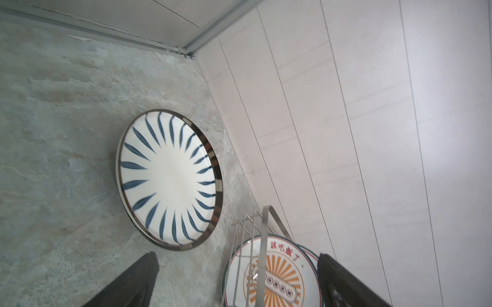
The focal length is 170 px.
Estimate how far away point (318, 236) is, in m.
0.616
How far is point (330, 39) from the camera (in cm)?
41.2
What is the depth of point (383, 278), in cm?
59.0
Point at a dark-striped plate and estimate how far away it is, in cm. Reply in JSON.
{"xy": [170, 180], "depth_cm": 27.5}
